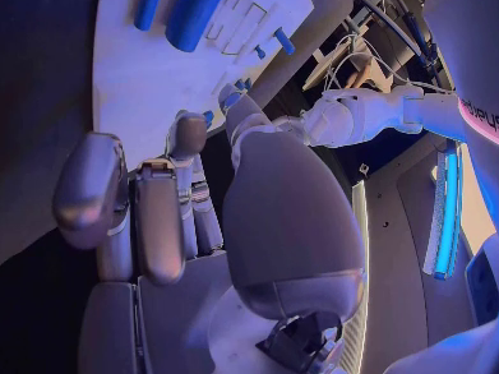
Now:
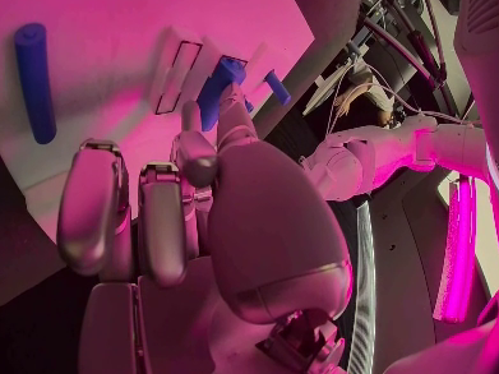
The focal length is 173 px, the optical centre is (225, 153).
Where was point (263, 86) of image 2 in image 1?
[274, 39]
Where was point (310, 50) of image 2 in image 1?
[311, 18]
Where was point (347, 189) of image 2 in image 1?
[339, 135]
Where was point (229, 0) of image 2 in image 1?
out of view
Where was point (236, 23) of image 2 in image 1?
out of view
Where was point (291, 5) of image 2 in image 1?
out of view
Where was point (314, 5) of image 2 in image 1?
out of view
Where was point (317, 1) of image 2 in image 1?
out of view
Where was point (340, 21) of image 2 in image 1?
out of view
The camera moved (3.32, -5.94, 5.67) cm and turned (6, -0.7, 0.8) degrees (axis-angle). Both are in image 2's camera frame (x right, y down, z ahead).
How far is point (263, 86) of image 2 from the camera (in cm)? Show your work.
In image 1: (274, 39)
Lens distortion: too large to triangulate
Depth by eye ~ 26.2 cm
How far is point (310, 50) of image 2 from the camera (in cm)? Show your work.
In image 1: (311, 18)
Lens distortion: too large to triangulate
Depth by eye ~ 30.9 cm
